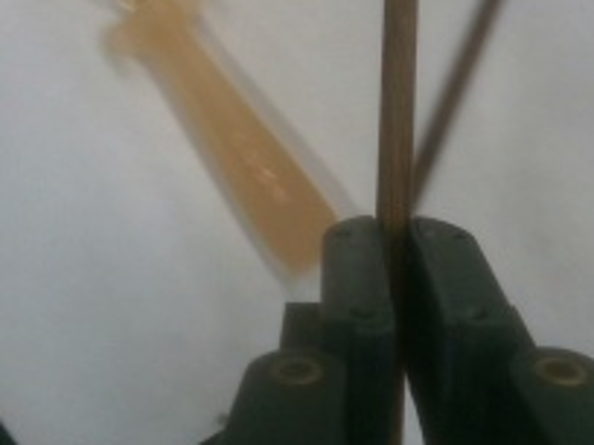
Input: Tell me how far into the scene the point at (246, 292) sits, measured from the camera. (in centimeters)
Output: Approximately 16.5 centimeters
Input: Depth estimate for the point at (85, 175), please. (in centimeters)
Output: Approximately 16.7 centimeters
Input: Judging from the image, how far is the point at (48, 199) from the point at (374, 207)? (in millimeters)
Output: Approximately 84 millimeters
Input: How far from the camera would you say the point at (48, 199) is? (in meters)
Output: Approximately 0.167 meters
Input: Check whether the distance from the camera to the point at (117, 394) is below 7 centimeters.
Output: No
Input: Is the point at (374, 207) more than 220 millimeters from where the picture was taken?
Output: No
